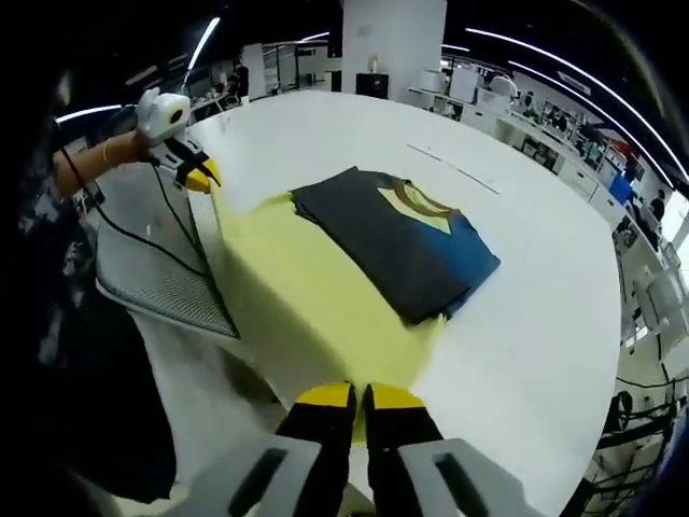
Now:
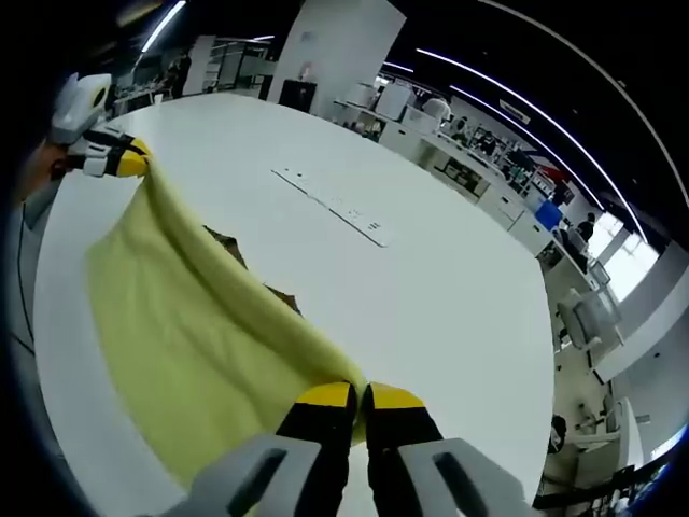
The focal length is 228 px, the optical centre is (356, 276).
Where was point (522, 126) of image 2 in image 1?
[586, 98]
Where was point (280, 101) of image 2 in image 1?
[357, 93]
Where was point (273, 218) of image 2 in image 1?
[428, 174]
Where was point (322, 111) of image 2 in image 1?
[400, 99]
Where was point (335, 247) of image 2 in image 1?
[471, 191]
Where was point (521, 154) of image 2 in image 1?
[591, 127]
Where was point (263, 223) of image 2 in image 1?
[424, 176]
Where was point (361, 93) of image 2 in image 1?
[432, 79]
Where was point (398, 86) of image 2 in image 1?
[465, 70]
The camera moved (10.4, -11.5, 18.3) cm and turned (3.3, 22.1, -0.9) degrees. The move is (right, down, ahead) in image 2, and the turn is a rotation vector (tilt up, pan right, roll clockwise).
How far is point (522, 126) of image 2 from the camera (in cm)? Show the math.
Same point in image 1: (586, 98)
Lens distortion: too large to triangulate
Depth ≈ 380.5 cm
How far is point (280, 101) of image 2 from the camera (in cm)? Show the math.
Same point in image 1: (357, 93)
Lens distortion: too large to triangulate
Depth ≈ 197.3 cm
